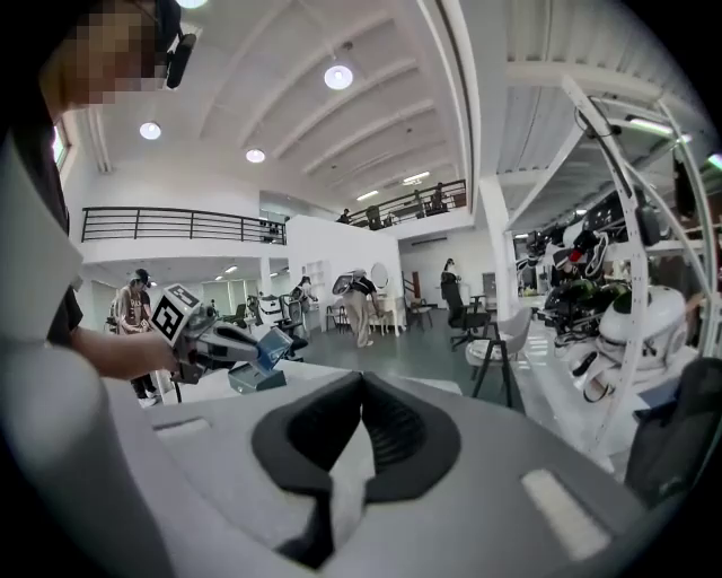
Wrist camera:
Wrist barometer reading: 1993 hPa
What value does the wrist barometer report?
The wrist barometer reports 1993 hPa.
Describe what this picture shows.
A fisheye view past a black gripper shows a large white hall with several people, chairs, a railed upper level and a shelf full of equipment on the right.
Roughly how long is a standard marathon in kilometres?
A standard marathon is about 42.2 kilometres long.
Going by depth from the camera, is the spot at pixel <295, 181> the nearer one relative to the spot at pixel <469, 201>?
no
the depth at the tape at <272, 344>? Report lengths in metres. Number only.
0.28
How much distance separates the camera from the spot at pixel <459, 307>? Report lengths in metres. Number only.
2.46
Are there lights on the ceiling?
Yes, there are.
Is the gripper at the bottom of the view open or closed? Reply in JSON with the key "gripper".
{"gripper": "closed"}
